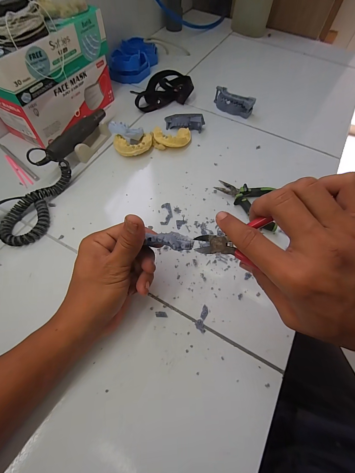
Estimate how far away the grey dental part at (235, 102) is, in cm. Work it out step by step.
Edge pixels: (215, 96), (252, 110)
Physical size: about 8.7 cm
Size in the image = sqrt((252 - 215)^2 + (110 - 96)^2) = 40 px
Focal length: about 220 px
Distance from the camera = focal length * physical size / size in the image = 220 * 8.7 / 40 = 47.8 cm
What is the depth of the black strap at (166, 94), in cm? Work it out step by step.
Edge pixels: (131, 93), (191, 79)
Physical size: about 14.1 cm
Size in the image = sqrt((191 - 131)^2 + (93 - 79)^2) = 62 px
Distance from the camera = focal length * physical size / size in the image = 220 * 14.1 / 62 = 50.0 cm
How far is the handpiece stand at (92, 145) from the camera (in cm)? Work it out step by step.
Edge pixels: (107, 124), (77, 158)
Physical size: about 8.4 cm
Size in the image = sqrt((107 - 77)^2 + (158 - 124)^2) = 45 px
Distance from the camera = focal length * physical size / size in the image = 220 * 8.4 / 45 = 41.1 cm
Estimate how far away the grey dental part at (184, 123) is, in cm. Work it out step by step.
Edge pixels: (165, 123), (204, 123)
Physical size: about 7.9 cm
Size in the image = 204 - 165 = 39 px
Distance from the camera = focal length * physical size / size in the image = 220 * 7.9 / 39 = 44.6 cm
